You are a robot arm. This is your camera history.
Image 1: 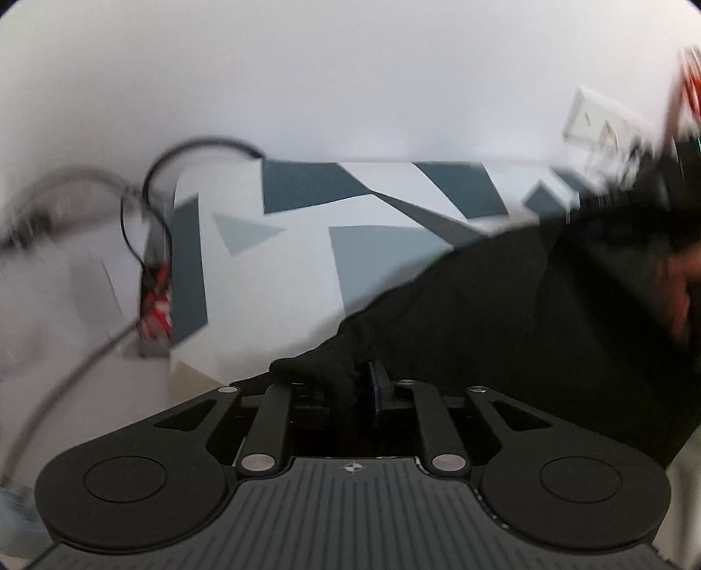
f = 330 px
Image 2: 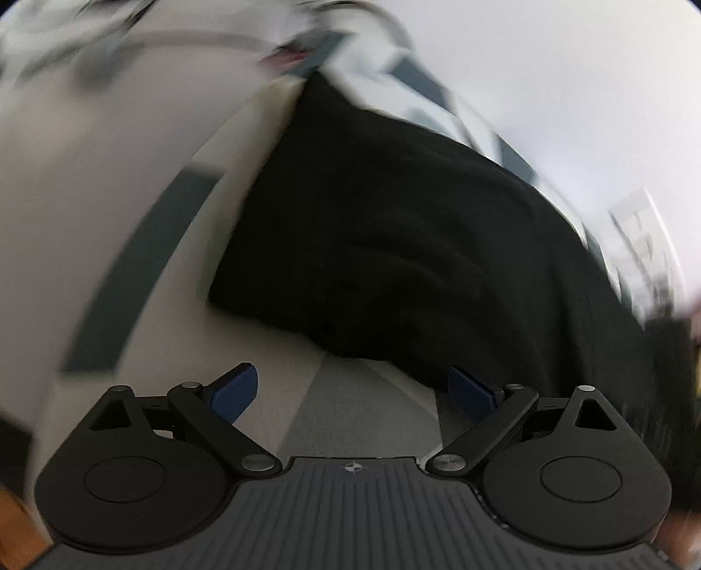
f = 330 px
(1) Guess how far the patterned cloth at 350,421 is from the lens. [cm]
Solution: I'd say 17.2 cm.
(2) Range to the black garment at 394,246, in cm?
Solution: Its depth is about 18.3 cm.
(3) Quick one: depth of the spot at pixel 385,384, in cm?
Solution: That's 18.9 cm.
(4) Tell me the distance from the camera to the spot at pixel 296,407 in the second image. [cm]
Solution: It's roughly 16.0 cm from the lens.
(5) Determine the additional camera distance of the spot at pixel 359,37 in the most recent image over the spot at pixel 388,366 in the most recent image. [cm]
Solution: The spot at pixel 359,37 in the most recent image is 11.0 cm farther back.
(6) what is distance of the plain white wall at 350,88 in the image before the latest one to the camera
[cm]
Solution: The plain white wall at 350,88 in the image before the latest one sits about 28.4 cm away.
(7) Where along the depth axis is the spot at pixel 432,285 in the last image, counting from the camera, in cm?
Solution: The spot at pixel 432,285 in the last image sits about 17.8 cm away.
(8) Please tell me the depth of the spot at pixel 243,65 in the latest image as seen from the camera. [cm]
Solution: It's about 20.5 cm away.
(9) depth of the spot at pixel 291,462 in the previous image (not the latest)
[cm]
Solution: Looks like 6.3 cm.
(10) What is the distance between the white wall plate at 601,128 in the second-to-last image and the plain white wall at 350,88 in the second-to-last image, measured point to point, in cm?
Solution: Around 48.6 cm.
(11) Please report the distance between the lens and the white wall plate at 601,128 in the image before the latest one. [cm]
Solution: Around 41.8 cm.
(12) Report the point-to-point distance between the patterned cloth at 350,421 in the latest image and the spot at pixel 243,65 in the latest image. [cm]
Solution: Around 27.0 cm.
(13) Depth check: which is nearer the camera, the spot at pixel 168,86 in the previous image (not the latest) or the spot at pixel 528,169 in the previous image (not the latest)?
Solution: Closer: the spot at pixel 168,86 in the previous image (not the latest)
